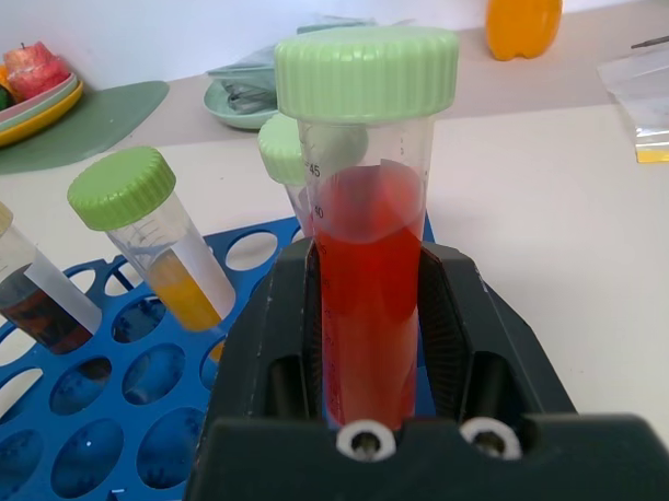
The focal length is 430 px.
The distance from the camera to the spot at pixel (0,158) comes out to 0.54m.
Seen from the camera, the spot at pixel (113,211) lies at a depth of 0.13m.
From the viewpoint of this photo, the red tube at pixel (367,298) is 0.09m away.
The spot at pixel (649,456) is at a depth of 0.05m.
In this photo, of the spot at pixel (632,106) and the spot at pixel (134,333), the more distant one is the spot at pixel (632,106).
